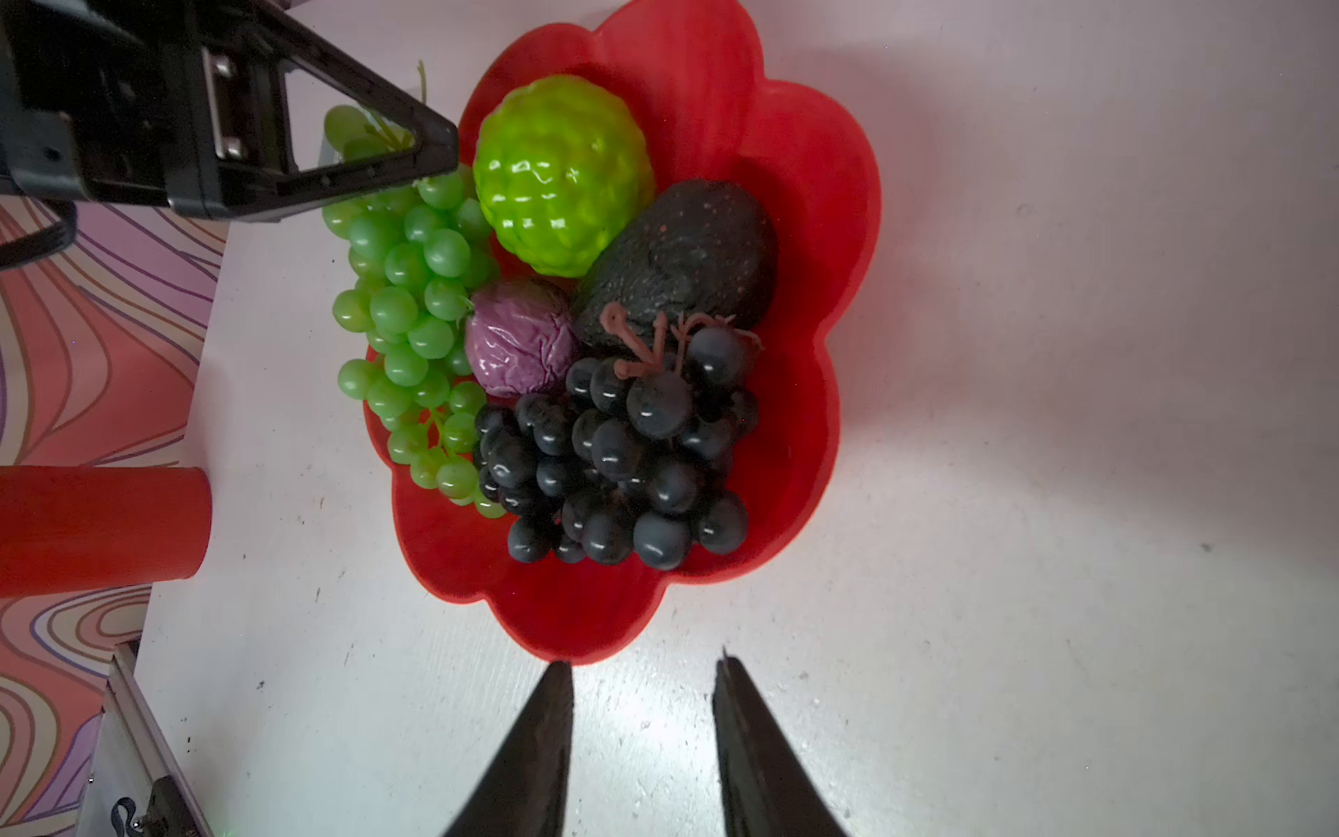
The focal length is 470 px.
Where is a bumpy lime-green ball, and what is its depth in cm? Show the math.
Position in the image: (565, 181)
Opposite edges: (498, 236), (621, 101)
Apparent size = √((621 − 498)² + (236 − 101)²) = 183 px
True size ≈ 7.6 cm
Depth = focal length × true size / apparent size = 470 × 7.6 / 183 = 19.5 cm
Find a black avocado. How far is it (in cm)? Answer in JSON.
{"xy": [690, 259], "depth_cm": 17.0}
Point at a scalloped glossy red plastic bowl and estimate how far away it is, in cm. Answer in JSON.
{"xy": [736, 126], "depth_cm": 18.5}
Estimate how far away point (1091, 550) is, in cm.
14.6
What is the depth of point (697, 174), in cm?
21.0
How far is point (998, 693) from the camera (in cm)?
15.3
